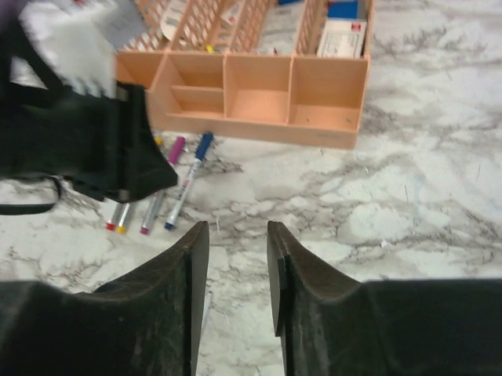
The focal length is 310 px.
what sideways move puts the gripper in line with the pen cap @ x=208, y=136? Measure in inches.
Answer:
Left 1.9 in
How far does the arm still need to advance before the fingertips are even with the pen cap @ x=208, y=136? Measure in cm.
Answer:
24.2 cm
